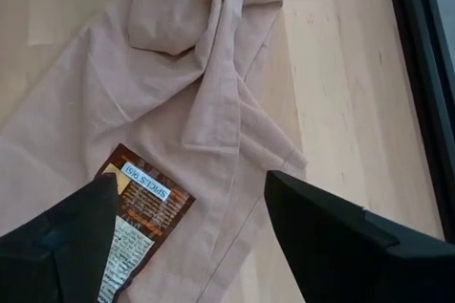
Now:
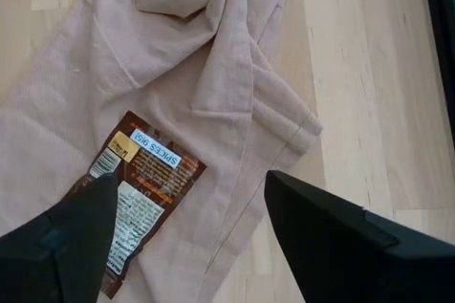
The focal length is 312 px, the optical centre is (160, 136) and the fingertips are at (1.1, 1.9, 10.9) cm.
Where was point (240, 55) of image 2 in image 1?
[227, 92]
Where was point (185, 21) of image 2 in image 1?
[176, 58]
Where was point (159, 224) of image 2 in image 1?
[148, 256]
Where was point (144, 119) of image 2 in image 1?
[135, 152]
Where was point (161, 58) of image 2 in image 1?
[152, 93]
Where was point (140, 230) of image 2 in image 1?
[130, 263]
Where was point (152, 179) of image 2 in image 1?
[142, 212]
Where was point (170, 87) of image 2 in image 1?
[161, 121]
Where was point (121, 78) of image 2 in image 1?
[113, 112]
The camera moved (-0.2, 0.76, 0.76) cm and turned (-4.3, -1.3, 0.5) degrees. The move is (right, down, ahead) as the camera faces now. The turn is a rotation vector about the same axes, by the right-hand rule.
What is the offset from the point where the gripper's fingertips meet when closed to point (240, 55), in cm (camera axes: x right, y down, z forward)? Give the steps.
Same point in image 1: (227, 92)
Lens distortion: small
Without the rotation = (227, 92) rotated by (4.3, 1.3, -0.5) degrees = (235, 67)
Parallax in y = 67 - 55 = 12 px
Pixels from centre = 67 - 136 = -69 px
Depth = (focal length · move down - pixels from centre · move ahead) / parallax = (312 · 0.76 - (-69) · 0.76) / 12 = (237.12 - (-52.44)) / 12 = 289.56 / 12 = 24.1 cm
Right of the camera = (x - centre x) · depth / focal length = (240 - 160) · 24.1 / 312 = 6.2 cm
Down from the camera = (y - centre y) · depth / focal length = (55 - 136) · 24.1 / 312 = -6.3 cm
Offset = (right, down, depth) - fingertips = (6.2, -6.3, 24.1) - (1.1, 1.9, 10.9) = (5.1, -8.2, 13.2) cm
Between the fingers? no
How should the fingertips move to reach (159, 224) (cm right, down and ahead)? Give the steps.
Same point in image 1: (148, 256)
Lens distortion: small
Without the rotation = (148, 256) rotated by (4.3, 1.3, -0.5) degrees = (156, 230)
Parallax in y = 230 - 224 = 6 px, too small to triangulate
Depth by eye ≈ 23.6 cm
Right of the camera = (x - centre x) · depth / focal length = (159 - 160) · 23.6 / 312 = -0.1 cm
Down from the camera = (y - centre y) · depth / focal length = (224 - 136) · 23.6 / 312 = 6.7 cm
Offset = (right, down, depth) - fingertips = (-0.1, 6.7, 23.6) - (1.1, 1.9, 10.9) = (-1.2, 4.8, 12.7) cm
Between the fingers? no
